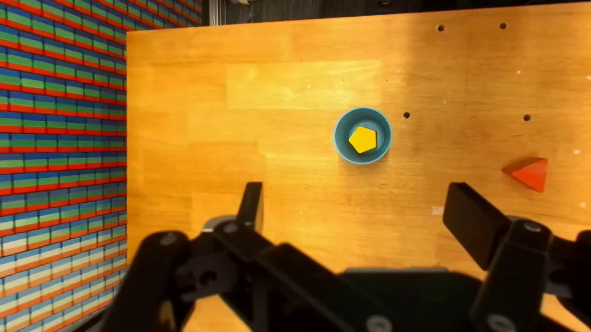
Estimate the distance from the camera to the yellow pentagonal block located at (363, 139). approx. 0.491 meters
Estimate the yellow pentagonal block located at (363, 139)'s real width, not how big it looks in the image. approx. 0.037 meters
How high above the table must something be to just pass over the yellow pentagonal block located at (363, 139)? approx. 0.050 meters
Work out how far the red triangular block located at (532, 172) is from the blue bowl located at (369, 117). approx. 0.225 meters
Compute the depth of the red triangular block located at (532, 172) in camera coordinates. approx. 0.441 meters
